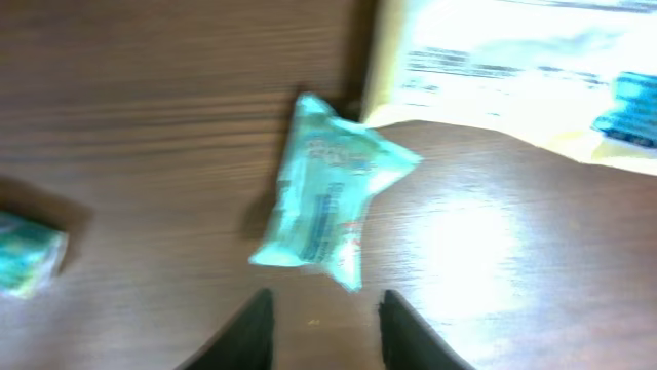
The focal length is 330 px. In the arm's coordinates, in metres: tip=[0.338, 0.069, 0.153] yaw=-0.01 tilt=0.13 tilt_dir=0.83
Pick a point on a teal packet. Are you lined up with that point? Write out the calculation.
Teal packet: at (324, 142)
Where the gripper would land: (309, 171)
Gap right in the image ≈ 0.010 m
Gap up in the image ≈ 0.018 m
Image right, in the arm's axes = (cos(yaw), sin(yaw)) = (cos(-0.01), sin(-0.01)) = (1.000, -0.010)
Image up, in the arm's axes = (-sin(yaw), cos(yaw)) = (0.010, 1.000)
Move = gap right × image right + gap up × image up = 0.010 × (1.000, -0.010) + 0.018 × (0.010, 1.000) = (0.010, 0.018) m
Goal = tip + move = (0.338, 0.069) + (0.010, 0.018) = (0.348, 0.087) m
Length of the move = √(0.010² + 0.018²) = 0.021 m
Lined up (within 0.02 m)? 0.021 ≥ 0.02, so no
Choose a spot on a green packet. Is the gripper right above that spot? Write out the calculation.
Green packet: at (33, 245)
Where the gripper would land: (309, 171)
Gap right in the image ≈ -0.195 m
Gap up in the image ≈ -0.053 m
Image right, in the arm's axes = (cos(yaw), sin(yaw)) = (cos(-0.01), sin(-0.01)) = (1.000, -0.010)
Image up, in the arm's axes = (-sin(yaw), cos(yaw)) = (0.010, 1.000)
Move = gap right × image right + gap up × image up = -0.195 × (1.000, -0.010) + (-0.053) × (0.010, 1.000) = (-0.196, -0.051) m
Goal = tip + move = (0.338, 0.069) + (-0.196, -0.051) = (0.142, 0.018) m
Length of the move = √((-0.196)² + (-0.051)²) = 0.203 m
Lined up (within 0.02 m)? 0.203 ≥ 0.02, so no
